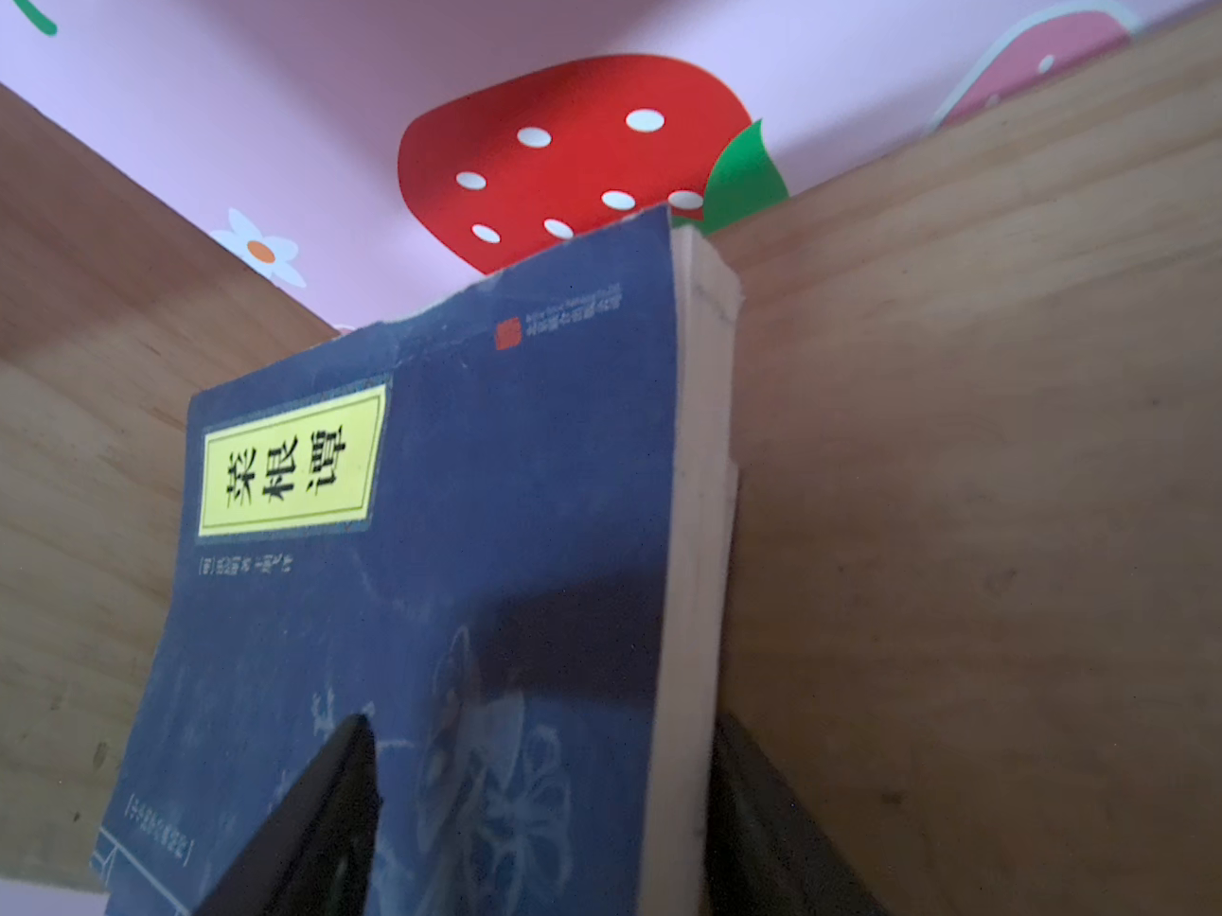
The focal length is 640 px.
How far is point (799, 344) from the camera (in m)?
0.15
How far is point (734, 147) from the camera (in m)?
0.26
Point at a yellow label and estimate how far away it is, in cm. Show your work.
Position in the image: (292, 467)
Edges: (287, 411), (299, 526)
Apparent size = √((299 − 287)² + (526 − 411)²) = 116 px
Actual size ≈ 3.0 cm
Distance = focal length × actual size / apparent size = 640 × 3.0 / 116 = 16.6 cm
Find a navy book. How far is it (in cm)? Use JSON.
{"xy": [455, 519], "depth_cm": 12.1}
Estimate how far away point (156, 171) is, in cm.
37.5
